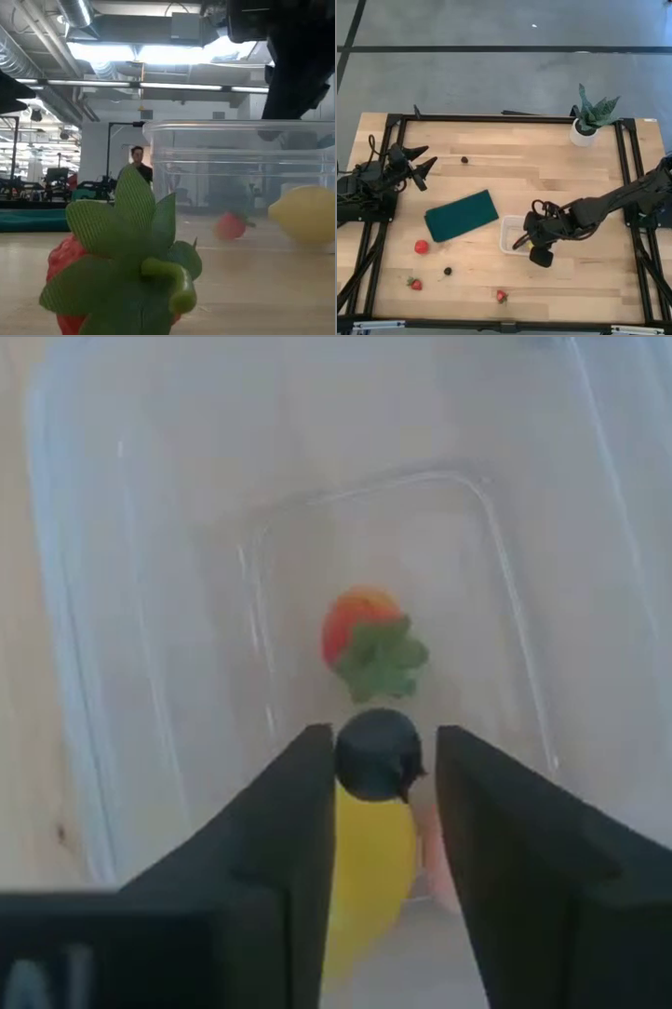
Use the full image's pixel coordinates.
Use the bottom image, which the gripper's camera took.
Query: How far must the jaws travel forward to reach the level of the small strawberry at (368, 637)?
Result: 85 millimeters forward.
